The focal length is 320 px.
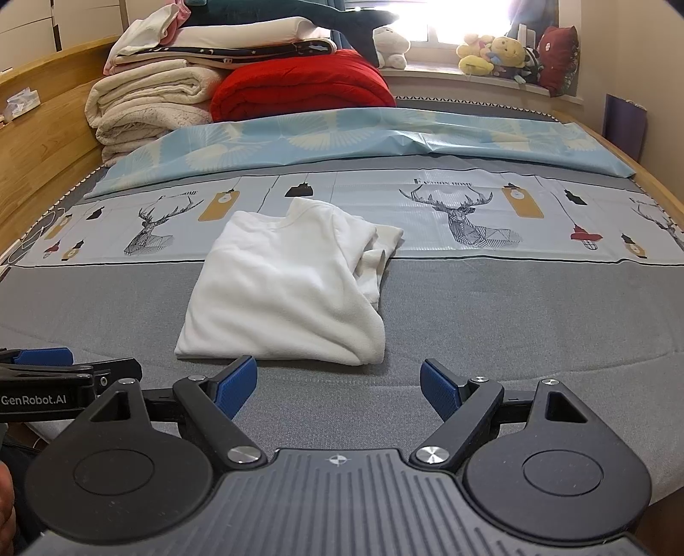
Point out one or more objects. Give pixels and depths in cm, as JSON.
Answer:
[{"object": "red quilt", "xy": [299, 86], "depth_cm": 79.5}, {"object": "bunched sleeve", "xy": [376, 252], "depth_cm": 39.6}]

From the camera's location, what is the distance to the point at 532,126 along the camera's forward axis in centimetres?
81.9

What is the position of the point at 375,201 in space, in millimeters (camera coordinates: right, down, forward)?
(68, -161, 579)

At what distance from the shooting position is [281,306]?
341mm

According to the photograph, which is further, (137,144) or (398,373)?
(137,144)

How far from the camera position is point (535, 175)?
0.639 metres

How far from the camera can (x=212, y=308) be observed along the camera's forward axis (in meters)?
0.360

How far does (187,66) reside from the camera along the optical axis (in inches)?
32.25

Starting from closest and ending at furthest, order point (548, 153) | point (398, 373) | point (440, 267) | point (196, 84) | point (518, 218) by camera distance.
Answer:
1. point (398, 373)
2. point (440, 267)
3. point (518, 218)
4. point (548, 153)
5. point (196, 84)

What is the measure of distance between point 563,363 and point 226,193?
0.691 metres

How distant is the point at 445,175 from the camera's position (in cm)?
64.3

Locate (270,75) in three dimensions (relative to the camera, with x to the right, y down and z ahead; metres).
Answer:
(-0.199, -0.620, 0.773)

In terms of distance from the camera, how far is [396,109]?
0.829 m

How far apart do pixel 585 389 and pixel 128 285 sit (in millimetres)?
668

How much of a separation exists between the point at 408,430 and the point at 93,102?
1.490m

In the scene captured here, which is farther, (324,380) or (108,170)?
(108,170)

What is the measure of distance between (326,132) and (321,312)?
65.9 cm

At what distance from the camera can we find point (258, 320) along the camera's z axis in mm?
342
